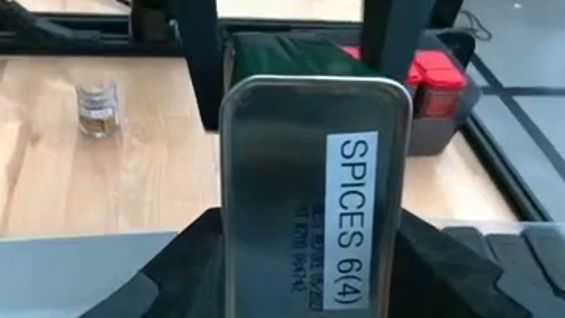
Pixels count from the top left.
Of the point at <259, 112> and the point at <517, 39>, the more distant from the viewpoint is the point at <517, 39>.
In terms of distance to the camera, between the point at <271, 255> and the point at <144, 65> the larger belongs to the point at <144, 65>.
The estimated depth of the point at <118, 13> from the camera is 26 in.
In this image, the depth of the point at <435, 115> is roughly 21 in.
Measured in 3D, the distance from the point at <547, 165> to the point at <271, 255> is 83 in.
